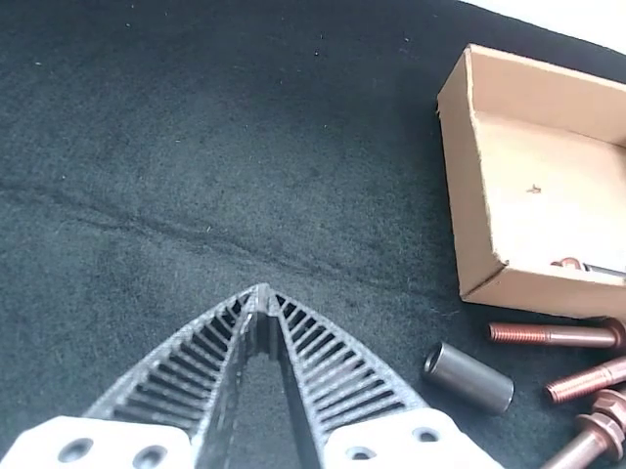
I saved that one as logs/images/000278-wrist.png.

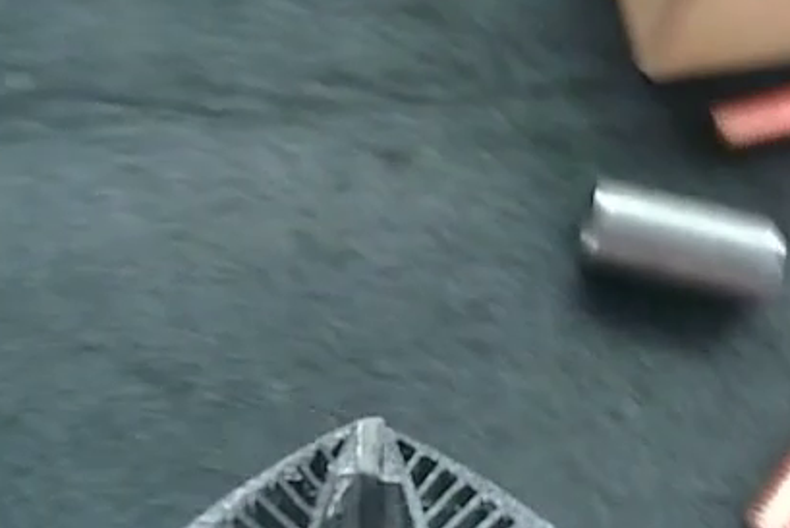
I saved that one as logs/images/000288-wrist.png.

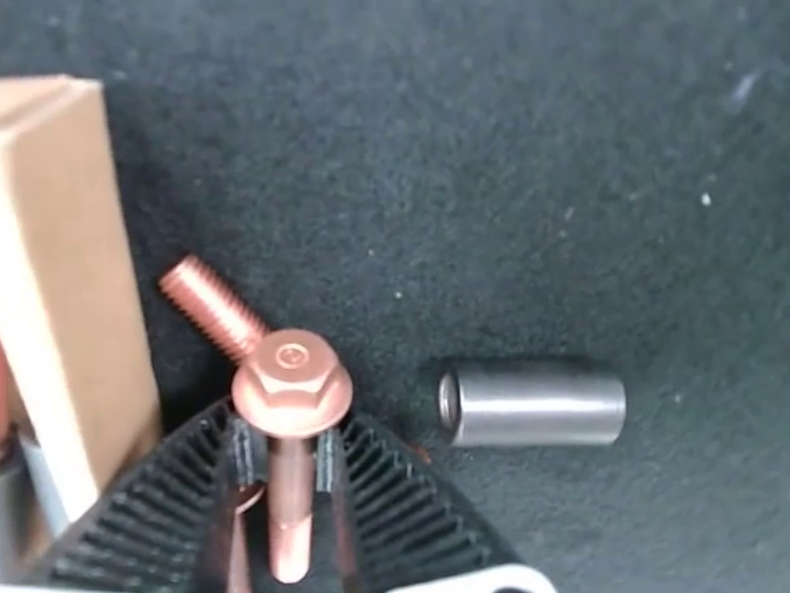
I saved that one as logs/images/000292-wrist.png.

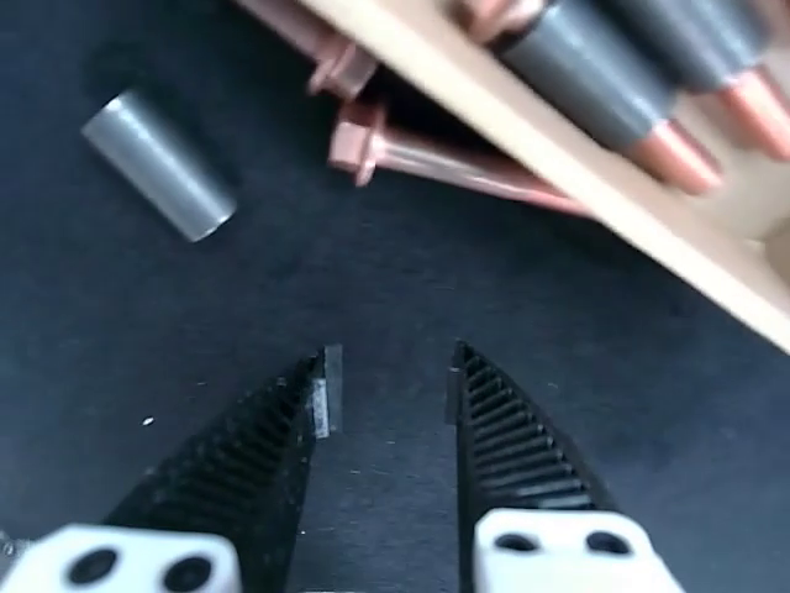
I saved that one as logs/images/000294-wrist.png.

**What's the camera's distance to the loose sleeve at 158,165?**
0.136 m

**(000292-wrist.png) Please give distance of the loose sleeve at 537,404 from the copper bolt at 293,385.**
0.047 m

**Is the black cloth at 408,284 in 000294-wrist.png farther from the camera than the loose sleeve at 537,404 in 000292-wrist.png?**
yes

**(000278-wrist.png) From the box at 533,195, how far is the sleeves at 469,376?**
0.132 m

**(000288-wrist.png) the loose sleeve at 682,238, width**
0.015 m

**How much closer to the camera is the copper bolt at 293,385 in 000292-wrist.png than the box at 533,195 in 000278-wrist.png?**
0.148 m

